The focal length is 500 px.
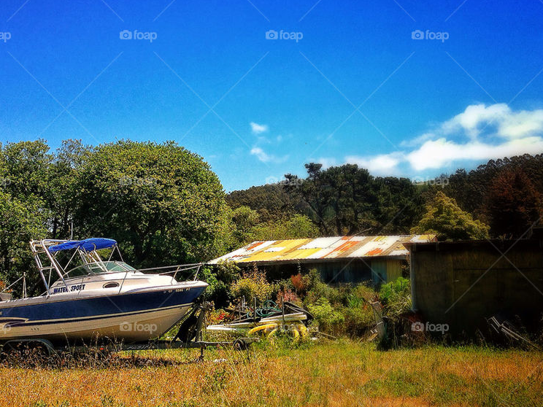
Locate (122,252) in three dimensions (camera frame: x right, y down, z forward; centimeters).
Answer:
(-810, 264, 2713)

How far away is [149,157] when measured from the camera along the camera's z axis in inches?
1069

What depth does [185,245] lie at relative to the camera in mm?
26117

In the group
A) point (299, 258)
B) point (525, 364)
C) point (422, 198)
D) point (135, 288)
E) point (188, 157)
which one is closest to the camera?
point (525, 364)

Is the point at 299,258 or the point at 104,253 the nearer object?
the point at 299,258

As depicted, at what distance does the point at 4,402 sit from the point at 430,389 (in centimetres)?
697

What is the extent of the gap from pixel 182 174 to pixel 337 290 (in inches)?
441

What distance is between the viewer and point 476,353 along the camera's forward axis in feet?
35.9

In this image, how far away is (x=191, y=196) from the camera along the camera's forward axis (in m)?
26.6

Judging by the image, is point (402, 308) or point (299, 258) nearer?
point (402, 308)

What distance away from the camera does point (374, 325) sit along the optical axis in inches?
581

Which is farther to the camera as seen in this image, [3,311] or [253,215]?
[253,215]

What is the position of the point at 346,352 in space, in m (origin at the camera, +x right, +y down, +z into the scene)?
(1.81, 3.61, 12.00)

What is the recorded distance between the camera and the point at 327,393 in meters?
7.93

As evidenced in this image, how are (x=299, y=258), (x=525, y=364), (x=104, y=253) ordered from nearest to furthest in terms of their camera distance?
(x=525, y=364) < (x=299, y=258) < (x=104, y=253)

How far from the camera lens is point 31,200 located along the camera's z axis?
85.0 ft

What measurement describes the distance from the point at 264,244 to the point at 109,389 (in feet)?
72.0

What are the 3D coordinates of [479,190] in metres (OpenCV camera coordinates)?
(14.37, -0.91, 34.74)

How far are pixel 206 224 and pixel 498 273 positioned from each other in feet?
54.2

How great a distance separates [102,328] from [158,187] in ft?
46.9

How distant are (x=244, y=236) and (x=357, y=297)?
2617 centimetres

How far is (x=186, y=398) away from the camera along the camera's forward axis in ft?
25.9

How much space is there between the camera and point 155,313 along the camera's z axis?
12009 millimetres
